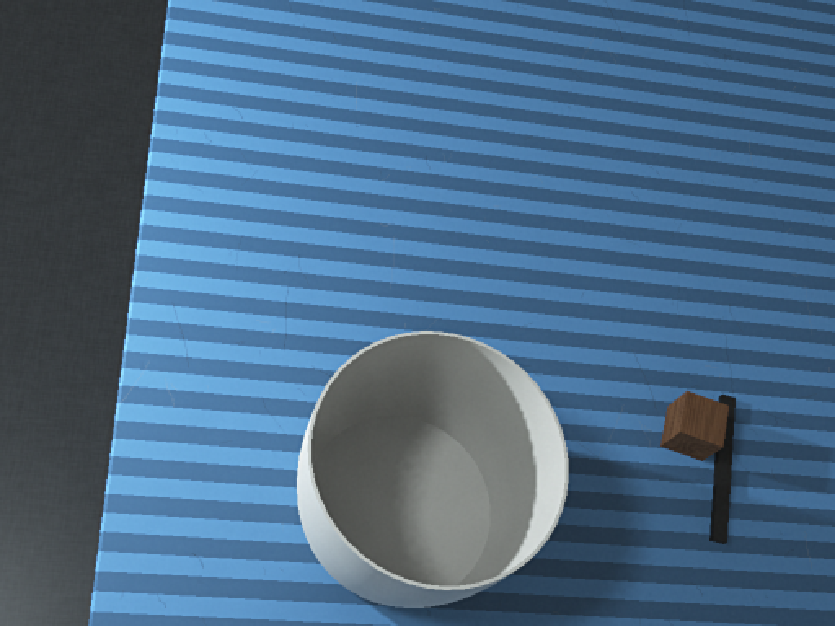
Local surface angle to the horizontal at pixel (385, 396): 79 deg
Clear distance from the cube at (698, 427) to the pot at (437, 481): 12.9 centimeters
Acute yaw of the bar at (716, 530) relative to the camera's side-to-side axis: 79 deg
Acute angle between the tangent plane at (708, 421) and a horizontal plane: 0 deg
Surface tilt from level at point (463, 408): 81 deg
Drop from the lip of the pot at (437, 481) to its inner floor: 11.3 centimeters
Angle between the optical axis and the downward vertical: 28 deg
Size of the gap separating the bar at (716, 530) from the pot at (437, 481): 15.5 centimeters
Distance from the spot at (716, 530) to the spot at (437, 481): 20.2 centimeters
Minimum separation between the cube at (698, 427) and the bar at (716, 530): 0.7 centimeters
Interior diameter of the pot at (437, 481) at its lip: 15.0 centimeters
